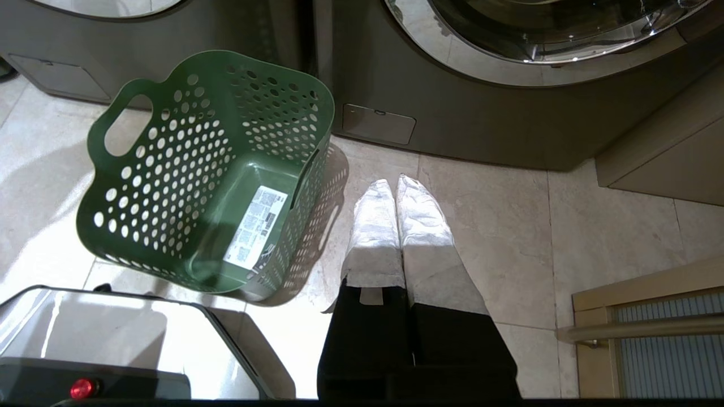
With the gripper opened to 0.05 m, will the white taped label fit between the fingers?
no
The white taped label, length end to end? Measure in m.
~0.192 m
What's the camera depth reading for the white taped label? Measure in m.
~0.815 m
